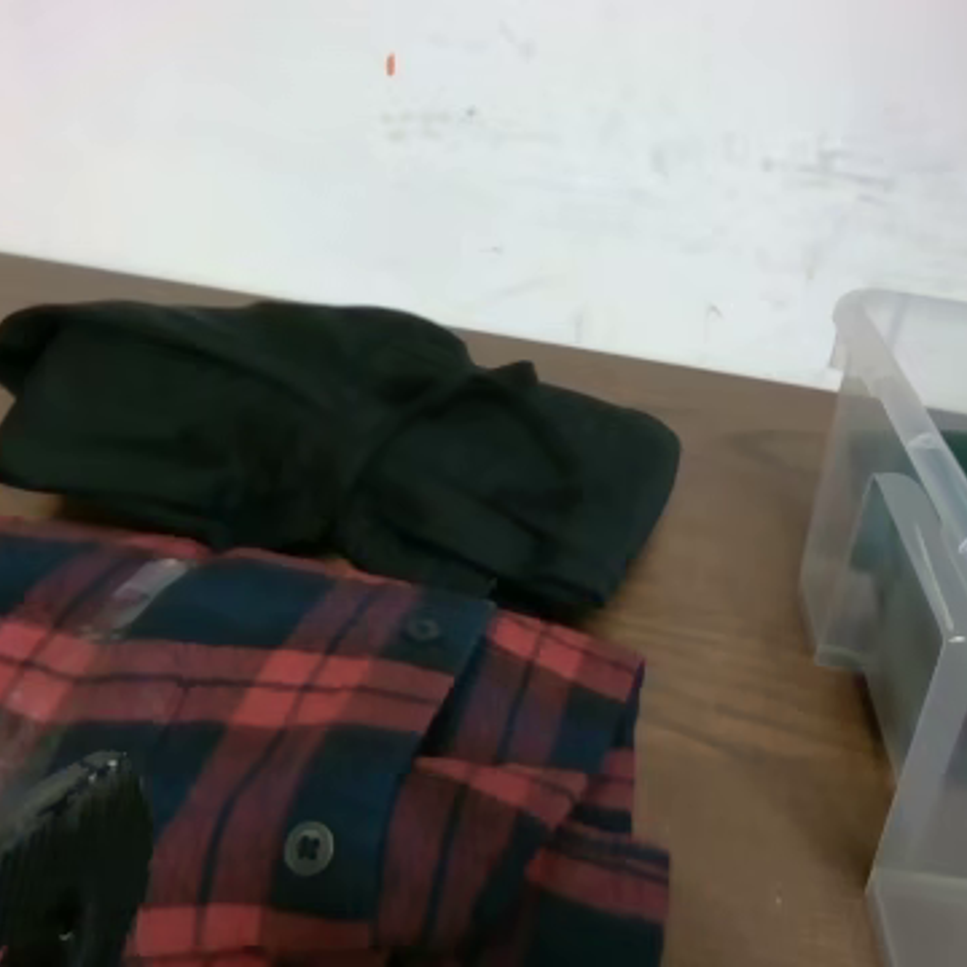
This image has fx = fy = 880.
(1) Between the black garment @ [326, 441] and the folded red plaid shirt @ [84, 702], which lies closer to the gripper fingers?
Solution: The folded red plaid shirt
